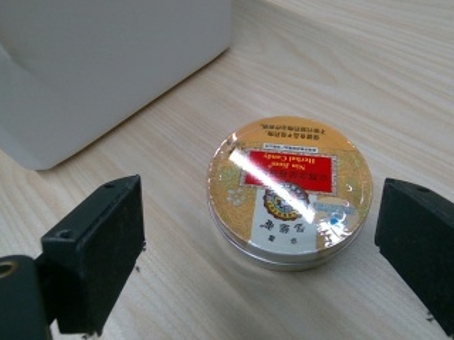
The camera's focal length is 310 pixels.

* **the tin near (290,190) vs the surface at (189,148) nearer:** The tin near (290,190)
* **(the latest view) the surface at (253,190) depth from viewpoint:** 5.1 in
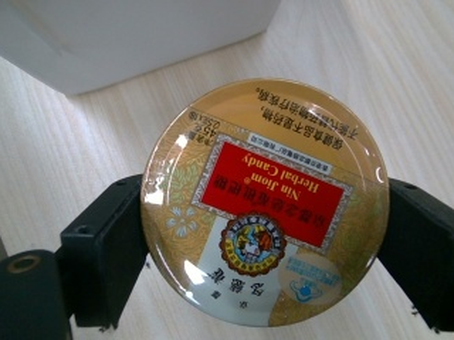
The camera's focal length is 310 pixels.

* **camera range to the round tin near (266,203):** 3.2 in
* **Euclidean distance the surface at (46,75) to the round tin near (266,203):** 5.8 in
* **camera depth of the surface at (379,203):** 3.3 in
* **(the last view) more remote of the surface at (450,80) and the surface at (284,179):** The surface at (450,80)
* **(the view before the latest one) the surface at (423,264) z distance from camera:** 3.1 in
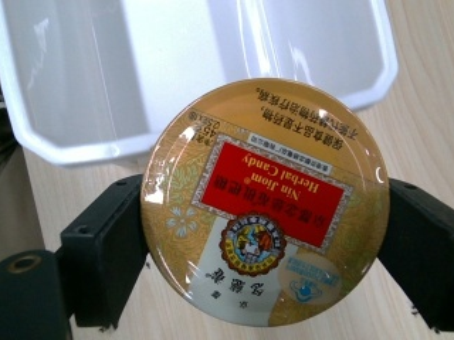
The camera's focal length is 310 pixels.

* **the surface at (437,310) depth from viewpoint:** 2.8 in
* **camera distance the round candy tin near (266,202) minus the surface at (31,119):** -1.5 in
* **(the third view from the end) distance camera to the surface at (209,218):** 5.9 in
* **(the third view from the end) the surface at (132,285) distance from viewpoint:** 5.3 in
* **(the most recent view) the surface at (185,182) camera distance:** 3.3 in
